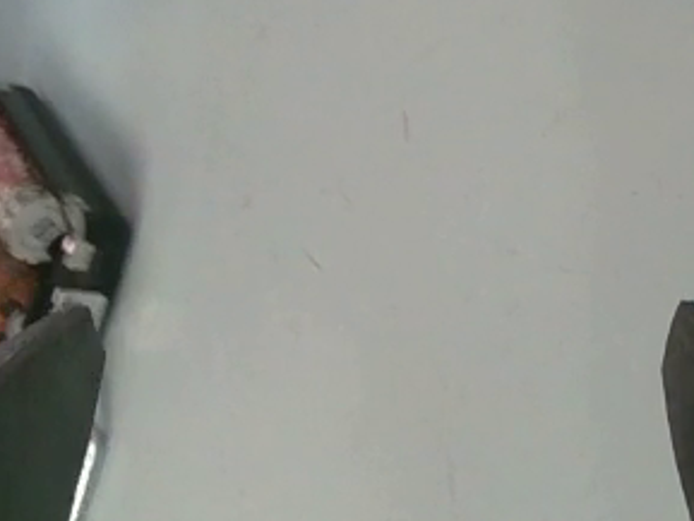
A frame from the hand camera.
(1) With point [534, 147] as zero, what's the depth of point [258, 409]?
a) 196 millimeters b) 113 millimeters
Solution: b
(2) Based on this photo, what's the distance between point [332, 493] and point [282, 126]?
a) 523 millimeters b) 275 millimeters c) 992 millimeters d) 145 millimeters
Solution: d
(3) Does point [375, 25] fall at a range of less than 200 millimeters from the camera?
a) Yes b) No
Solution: b
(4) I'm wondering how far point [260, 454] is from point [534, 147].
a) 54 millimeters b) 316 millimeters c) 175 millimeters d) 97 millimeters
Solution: c
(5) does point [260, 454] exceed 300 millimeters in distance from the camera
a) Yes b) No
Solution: a
